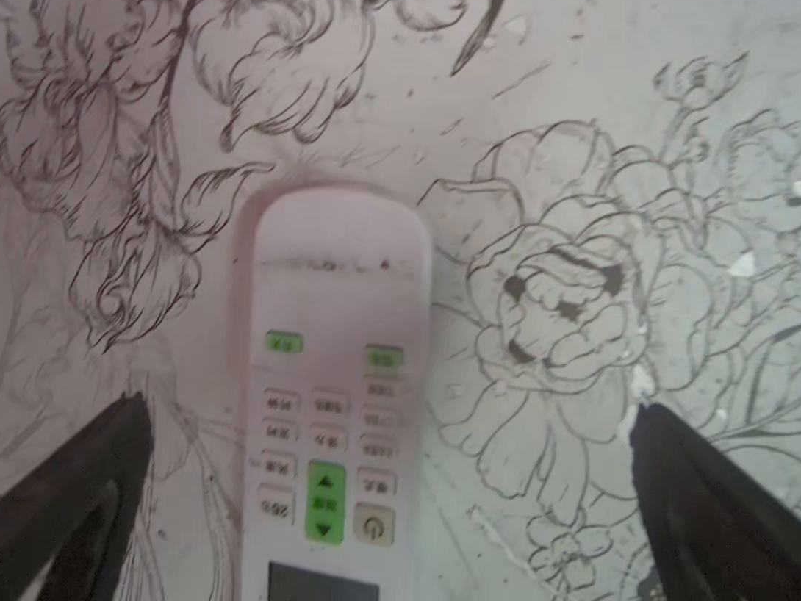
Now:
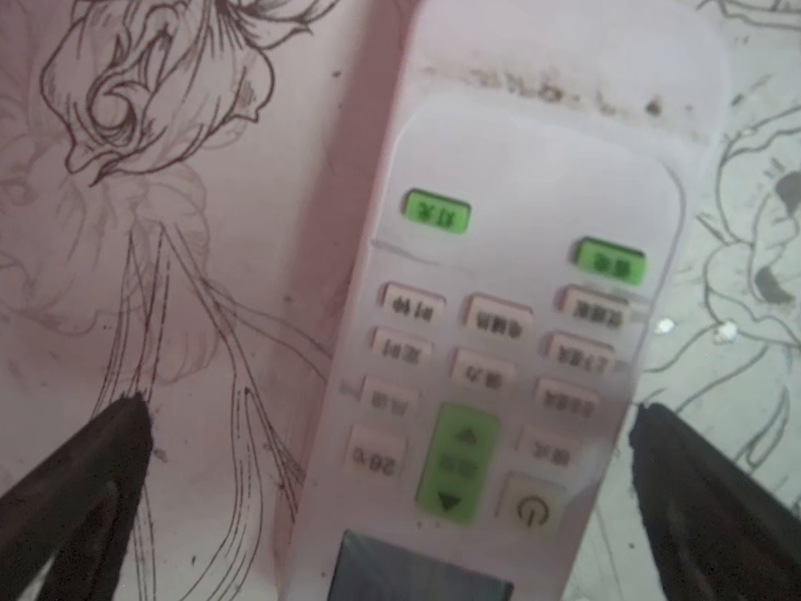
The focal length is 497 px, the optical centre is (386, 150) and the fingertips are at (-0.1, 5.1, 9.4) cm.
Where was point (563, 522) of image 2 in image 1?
[393, 533]
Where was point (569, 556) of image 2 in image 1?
[408, 560]
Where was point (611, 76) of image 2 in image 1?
[359, 251]
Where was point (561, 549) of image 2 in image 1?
[399, 554]
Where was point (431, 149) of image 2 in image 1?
[274, 306]
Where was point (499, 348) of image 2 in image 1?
[332, 421]
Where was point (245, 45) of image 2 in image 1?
[181, 252]
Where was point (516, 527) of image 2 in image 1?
[367, 541]
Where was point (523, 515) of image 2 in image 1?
[368, 532]
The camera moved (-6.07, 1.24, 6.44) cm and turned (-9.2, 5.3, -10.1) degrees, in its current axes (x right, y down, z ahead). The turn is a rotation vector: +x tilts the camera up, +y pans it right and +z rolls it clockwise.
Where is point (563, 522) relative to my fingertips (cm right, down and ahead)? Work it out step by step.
Match in image 1: (393, 533)
Lens distortion: small
Without the rotation = (393, 533) rotated by (9.2, -5.3, 10.1) degrees = (294, 414)
Disparity in x = 294 - 563 = -269 px
Pixels from centre = 294 - 386 = -92 px
Depth = (focal length * move right - pixels from centre * move ahead) / disparity = (497 * (-6.07) - (-92) * 6.44) / (-269) = (-3016.79 - (-592.48)) / (-269) = -2424.31 / (-269) = 9.0 cm
Right of the camera ~ 3.2 cm
Down from the camera ~ 6.3 cm
From the fingertips = (right, down, depth) - fingertips = (3.2, 6.3, 9.0) - (-0.1, 5.1, 9.4) = (3.3, 1.2, -0.4) cm
Between the fingers? maybe
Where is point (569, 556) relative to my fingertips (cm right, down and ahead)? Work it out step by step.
Match in image 1: (408, 560)
Lens distortion: small
Without the rotation = (408, 560) rotated by (9.2, -5.3, 10.1) degrees = (304, 437)
Disparity in x = 304 - 569 = -265 px
Pixels from centre = 304 - 386 = -82 px
Depth = (focal length * move right - pixels from centre * move ahead) / disparity = (497 * (-6.07) - (-82) * 6.44) / (-265) = (-3016.79 - (-528.08)) / (-265) = -2488.71 / (-265) = 9.4 cm
Right of the camera ~ 3.5 cm
Down from the camera ~ 7.2 cm
From the fingertips = (right, down, depth) - fingertips = (3.5, 7.2, 9.4) - (-0.1, 5.1, 9.4) = (3.6, 2.1, 0.0) cm
Between the fingers? no
